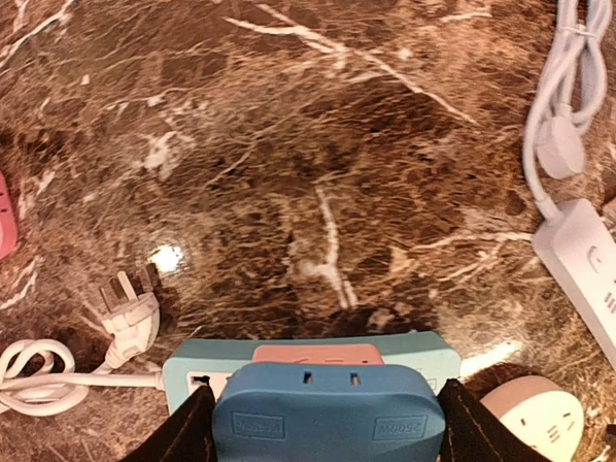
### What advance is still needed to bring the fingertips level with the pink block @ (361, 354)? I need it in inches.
1.9 in

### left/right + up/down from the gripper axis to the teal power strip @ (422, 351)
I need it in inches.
Right 1.9 in and down 1.7 in

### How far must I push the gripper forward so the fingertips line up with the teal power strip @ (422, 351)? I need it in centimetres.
6.1 cm

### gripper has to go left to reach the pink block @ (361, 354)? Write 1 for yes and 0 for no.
0

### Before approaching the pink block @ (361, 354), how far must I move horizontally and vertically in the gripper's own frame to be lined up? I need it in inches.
Right 0.6 in and down 1.2 in

